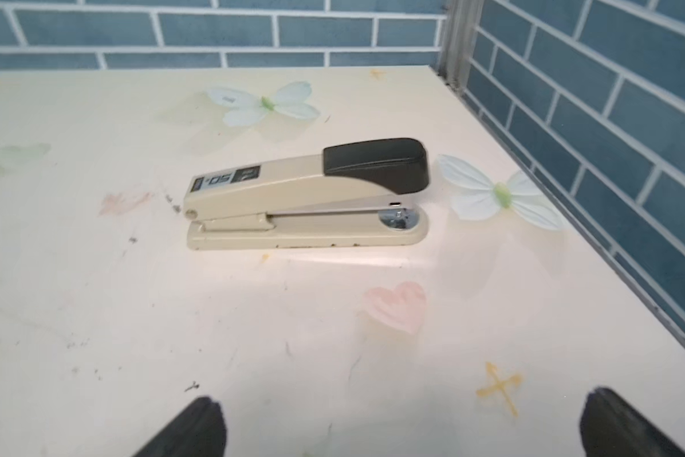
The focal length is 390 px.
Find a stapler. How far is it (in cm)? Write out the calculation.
Position in the image: (331, 196)
Endpoints: (305, 156), (307, 246)
Size in the image = sqrt((307 - 305)^2 + (246 - 156)^2) = 90 px
Actual size: about 5.3 cm
Distance = focal length * actual size / size in the image = 390 * 5.3 / 90 = 23.0 cm
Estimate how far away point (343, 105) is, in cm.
40.1
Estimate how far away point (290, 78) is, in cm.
43.4
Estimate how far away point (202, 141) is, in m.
0.32
